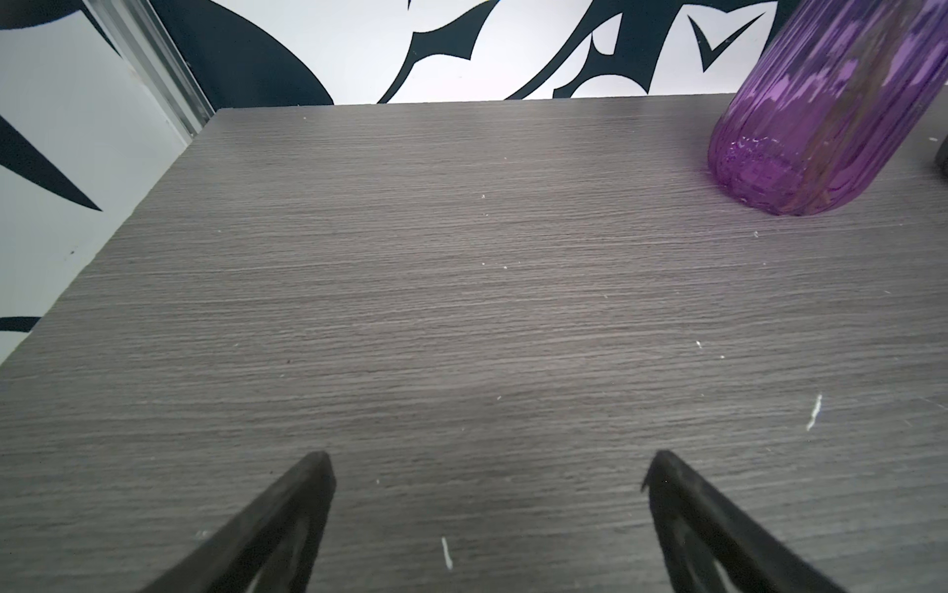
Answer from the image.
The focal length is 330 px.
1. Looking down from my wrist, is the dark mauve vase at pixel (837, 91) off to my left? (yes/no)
no
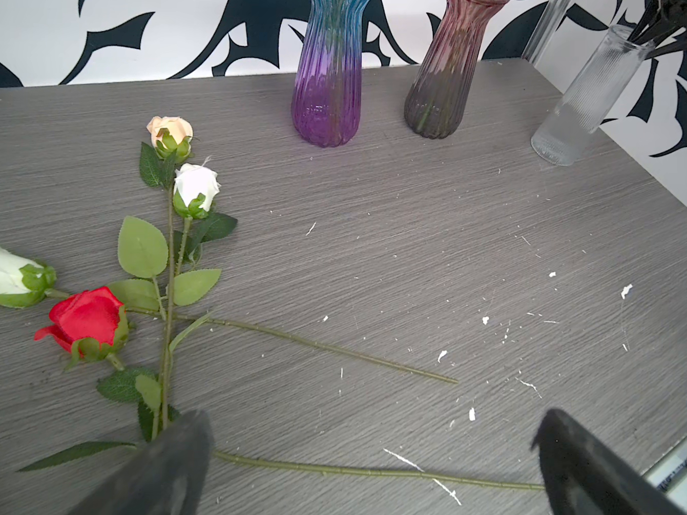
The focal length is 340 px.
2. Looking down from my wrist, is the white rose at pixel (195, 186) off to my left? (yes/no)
yes
